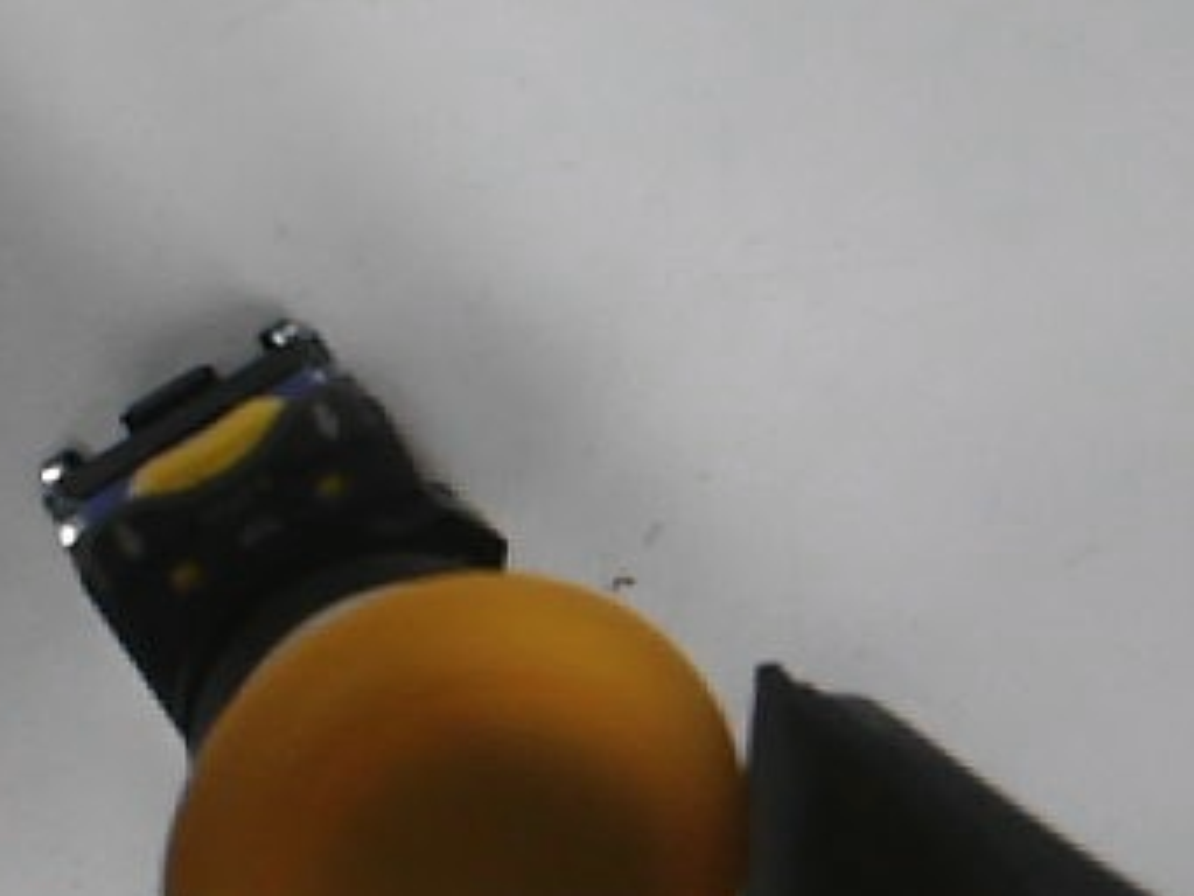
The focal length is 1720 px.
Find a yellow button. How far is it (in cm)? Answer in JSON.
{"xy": [453, 873], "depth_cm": 10.6}
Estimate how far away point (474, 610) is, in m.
0.107
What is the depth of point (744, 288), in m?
0.190
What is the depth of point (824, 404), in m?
0.197
